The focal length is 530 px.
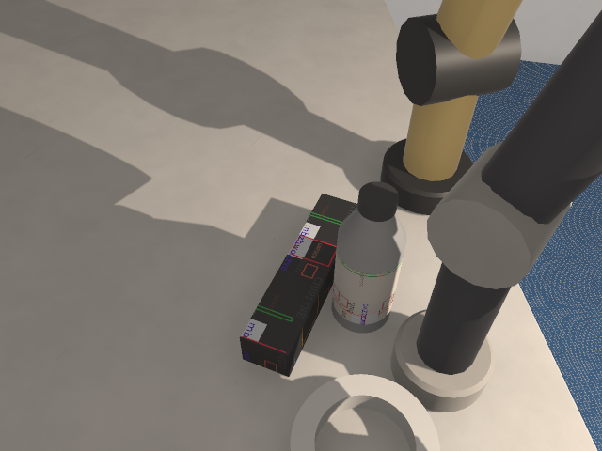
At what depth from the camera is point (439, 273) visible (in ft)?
1.208

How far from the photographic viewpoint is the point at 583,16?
226.1 centimetres

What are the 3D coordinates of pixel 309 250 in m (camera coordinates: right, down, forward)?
(0.009, 0.023, 0.504)

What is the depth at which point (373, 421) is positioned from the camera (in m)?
0.432

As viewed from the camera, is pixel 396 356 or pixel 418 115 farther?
pixel 418 115

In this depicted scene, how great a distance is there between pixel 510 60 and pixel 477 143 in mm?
1649

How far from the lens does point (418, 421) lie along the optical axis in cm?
40.7

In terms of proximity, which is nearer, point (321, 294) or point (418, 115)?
point (321, 294)

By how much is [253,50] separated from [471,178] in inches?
23.58

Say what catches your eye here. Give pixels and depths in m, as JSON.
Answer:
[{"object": "bottle", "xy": [368, 260], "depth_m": 0.411}, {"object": "box", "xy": [296, 290], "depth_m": 0.472}]

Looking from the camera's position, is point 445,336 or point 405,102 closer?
point 445,336

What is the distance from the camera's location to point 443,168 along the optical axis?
0.563 m

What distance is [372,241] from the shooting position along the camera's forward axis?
1.328 ft

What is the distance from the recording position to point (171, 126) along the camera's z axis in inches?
27.23

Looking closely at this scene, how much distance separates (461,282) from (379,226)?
8.2 cm

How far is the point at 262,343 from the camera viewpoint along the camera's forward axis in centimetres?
43.7

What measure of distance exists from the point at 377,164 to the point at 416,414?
322 millimetres

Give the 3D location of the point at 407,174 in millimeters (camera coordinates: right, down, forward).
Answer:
(117, -56, 583)
